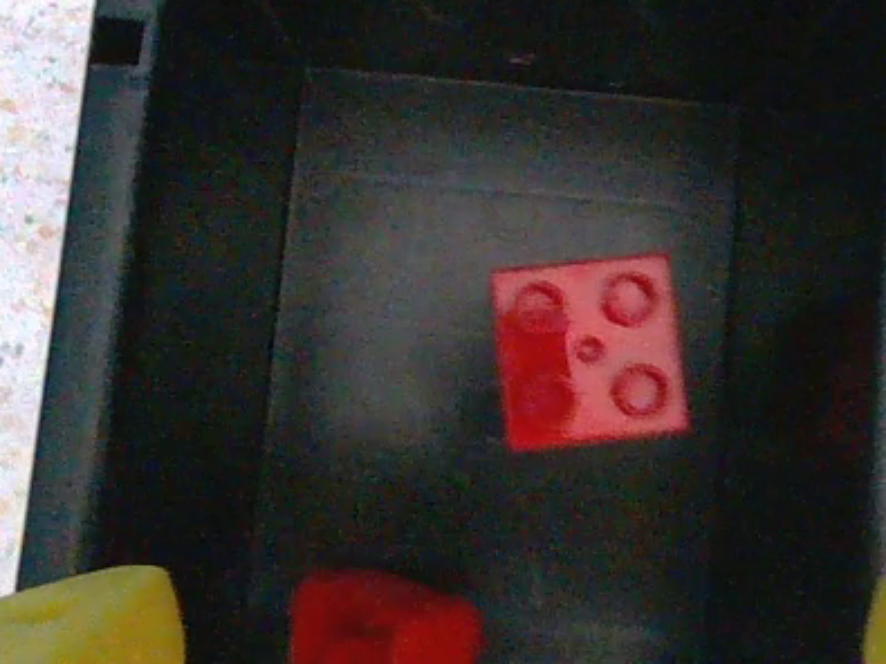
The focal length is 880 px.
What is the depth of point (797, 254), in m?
0.15
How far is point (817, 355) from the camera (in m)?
0.14
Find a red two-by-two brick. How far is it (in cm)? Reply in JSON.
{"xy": [382, 644], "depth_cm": 14.6}
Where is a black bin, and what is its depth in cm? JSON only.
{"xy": [402, 66], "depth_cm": 18.7}
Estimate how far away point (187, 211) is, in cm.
13.4
